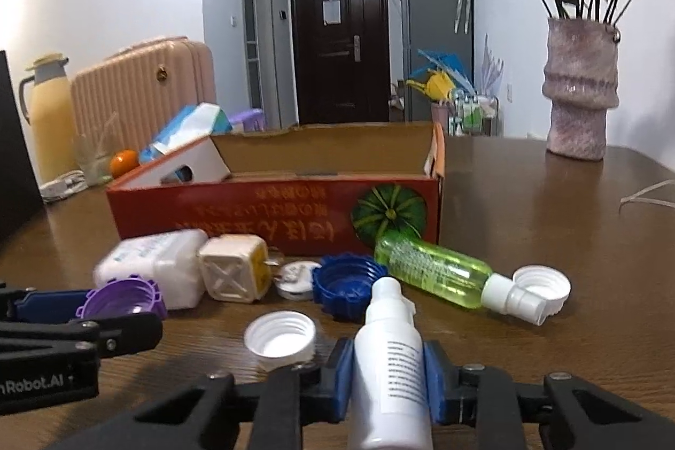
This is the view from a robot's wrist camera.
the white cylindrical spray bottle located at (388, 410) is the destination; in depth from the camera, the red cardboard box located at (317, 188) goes closer
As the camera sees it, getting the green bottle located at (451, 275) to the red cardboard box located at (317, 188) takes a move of 95 millimetres to the left, 64 millimetres up and 41 millimetres forward.
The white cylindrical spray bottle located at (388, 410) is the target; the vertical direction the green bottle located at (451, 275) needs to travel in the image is down.
